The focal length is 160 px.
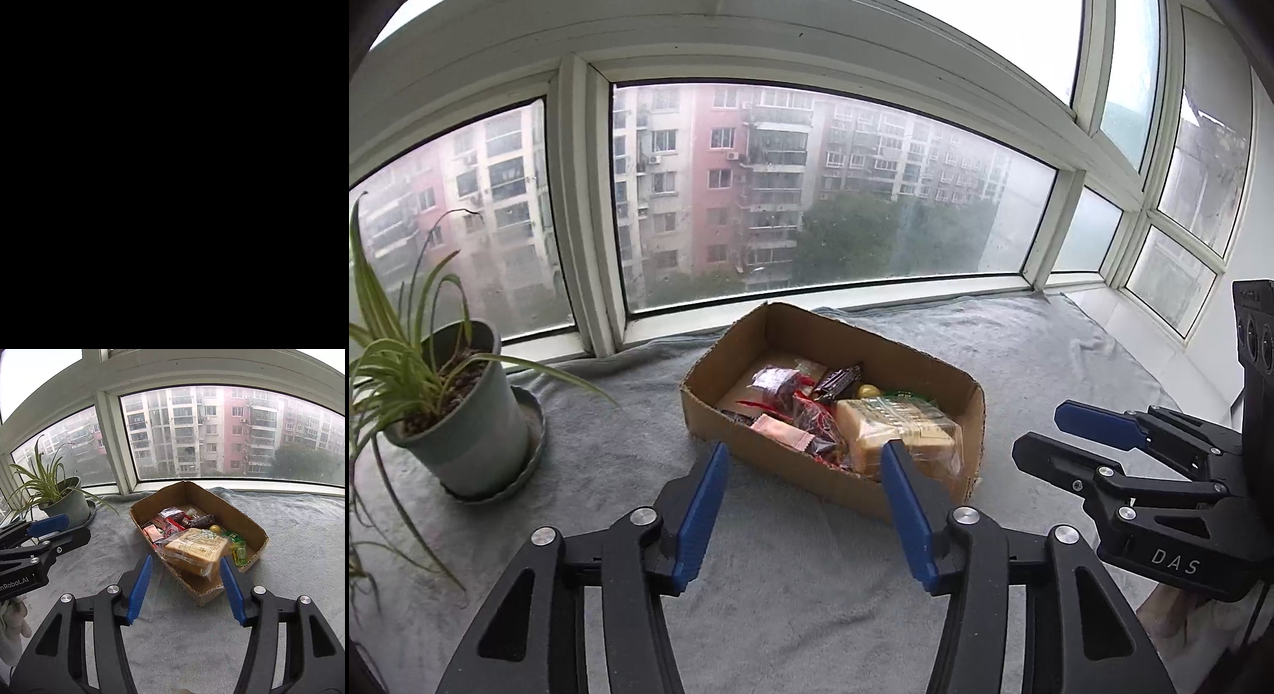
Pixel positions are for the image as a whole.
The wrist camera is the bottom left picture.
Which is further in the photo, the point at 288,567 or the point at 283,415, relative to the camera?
the point at 283,415

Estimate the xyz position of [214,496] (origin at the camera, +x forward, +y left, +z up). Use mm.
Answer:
(349, -92, 55)

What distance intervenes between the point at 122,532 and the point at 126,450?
23.1 centimetres

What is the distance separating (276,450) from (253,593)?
18.29 inches

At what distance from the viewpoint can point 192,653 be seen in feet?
0.61

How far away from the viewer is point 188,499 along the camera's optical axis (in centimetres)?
43.2

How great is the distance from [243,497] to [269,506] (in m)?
0.08

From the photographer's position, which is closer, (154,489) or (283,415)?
(283,415)

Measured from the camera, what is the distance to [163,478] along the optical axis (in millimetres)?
498

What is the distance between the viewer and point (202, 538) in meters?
0.26

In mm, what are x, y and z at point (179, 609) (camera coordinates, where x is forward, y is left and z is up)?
(244, -9, -147)

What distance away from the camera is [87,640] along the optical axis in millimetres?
206

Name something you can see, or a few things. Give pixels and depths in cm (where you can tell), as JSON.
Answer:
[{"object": "small yellow ball", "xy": [215, 529]}, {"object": "wrapped bread pack", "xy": [197, 550], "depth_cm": 22.1}, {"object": "green packet", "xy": [239, 550], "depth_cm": 28.2}, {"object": "potted spider plant", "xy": [64, 500], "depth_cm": 34.4}, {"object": "shallow cardboard box", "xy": [255, 529], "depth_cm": 27.6}, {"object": "grey towel", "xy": [316, 561], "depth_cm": 24.4}]

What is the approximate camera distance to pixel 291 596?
21.3cm

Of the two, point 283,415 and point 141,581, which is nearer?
point 141,581

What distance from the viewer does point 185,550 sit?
224 mm

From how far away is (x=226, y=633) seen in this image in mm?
200

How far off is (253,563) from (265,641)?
273mm
